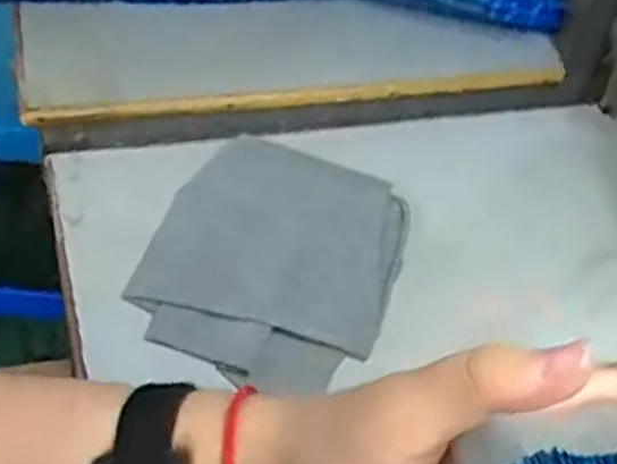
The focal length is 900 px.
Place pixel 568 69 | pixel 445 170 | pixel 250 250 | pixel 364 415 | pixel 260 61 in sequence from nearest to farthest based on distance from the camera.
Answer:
1. pixel 364 415
2. pixel 250 250
3. pixel 445 170
4. pixel 568 69
5. pixel 260 61

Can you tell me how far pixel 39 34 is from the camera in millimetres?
672

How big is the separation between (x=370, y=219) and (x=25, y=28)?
12.48 inches

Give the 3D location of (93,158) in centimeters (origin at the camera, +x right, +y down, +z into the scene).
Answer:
(-13.0, -4.5, 53.6)

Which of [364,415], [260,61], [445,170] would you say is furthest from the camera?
[260,61]

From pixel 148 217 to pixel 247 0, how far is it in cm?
24.0

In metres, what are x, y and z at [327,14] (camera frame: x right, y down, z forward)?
(0.014, -0.174, 0.731)

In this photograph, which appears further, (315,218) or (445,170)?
(445,170)

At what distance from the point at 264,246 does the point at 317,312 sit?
45 millimetres

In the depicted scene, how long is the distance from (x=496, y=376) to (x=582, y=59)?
1.534ft

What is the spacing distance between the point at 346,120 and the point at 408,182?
7.9 cm

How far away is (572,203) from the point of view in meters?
0.566

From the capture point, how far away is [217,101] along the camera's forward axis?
1.968 feet

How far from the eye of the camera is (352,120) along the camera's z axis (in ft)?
2.008

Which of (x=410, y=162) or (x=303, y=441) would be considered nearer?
(x=303, y=441)

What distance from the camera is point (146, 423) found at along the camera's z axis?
0.320m

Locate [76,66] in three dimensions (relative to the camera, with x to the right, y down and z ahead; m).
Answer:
(-0.189, -0.135, 0.724)

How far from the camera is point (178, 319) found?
0.456 metres

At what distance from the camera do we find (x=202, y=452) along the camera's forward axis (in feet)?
1.023

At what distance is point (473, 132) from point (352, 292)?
176 mm

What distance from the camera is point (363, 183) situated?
532 mm

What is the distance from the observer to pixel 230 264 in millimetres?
478
